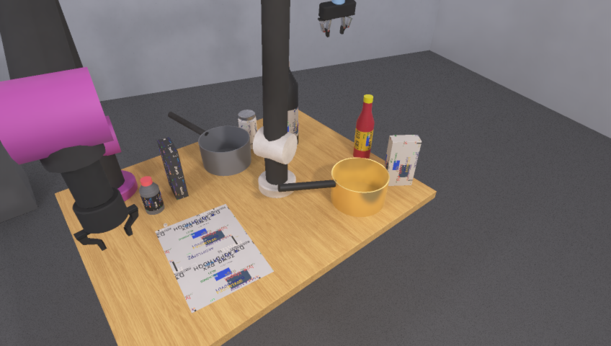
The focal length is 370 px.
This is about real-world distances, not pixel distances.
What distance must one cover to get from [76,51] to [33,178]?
5.934ft

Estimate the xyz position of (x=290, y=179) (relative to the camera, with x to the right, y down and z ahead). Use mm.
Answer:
(-46, 19, 1150)

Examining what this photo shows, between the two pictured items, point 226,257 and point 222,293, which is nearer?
point 222,293

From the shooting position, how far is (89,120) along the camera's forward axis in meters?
0.49

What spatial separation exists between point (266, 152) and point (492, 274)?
50.50 inches

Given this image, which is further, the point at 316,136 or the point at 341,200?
the point at 316,136

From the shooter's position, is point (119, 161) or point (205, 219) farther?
point (119, 161)

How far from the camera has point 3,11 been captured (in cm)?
54.3

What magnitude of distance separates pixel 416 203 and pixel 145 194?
79.0cm

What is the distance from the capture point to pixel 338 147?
4.464 feet

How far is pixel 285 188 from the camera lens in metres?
0.98

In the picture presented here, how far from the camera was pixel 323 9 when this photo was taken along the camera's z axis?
1.13 meters

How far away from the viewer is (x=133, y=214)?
0.64 m

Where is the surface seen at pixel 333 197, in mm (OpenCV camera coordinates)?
(83, 74, 1092)

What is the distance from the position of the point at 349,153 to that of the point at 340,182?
18.9cm

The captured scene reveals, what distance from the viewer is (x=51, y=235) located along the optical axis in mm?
1865

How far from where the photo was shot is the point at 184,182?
1.10m
